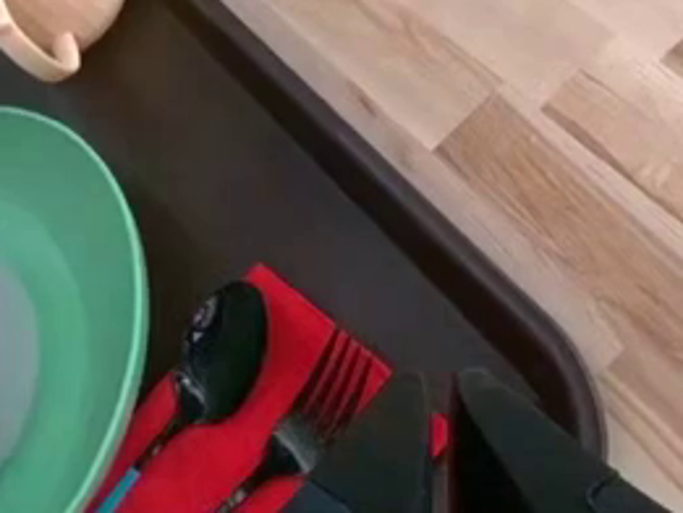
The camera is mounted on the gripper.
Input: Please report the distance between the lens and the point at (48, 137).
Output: 15.9 in
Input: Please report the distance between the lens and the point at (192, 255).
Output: 15.4 in
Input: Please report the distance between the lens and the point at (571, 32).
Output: 14.3 in
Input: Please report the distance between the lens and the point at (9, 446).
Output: 14.5 in
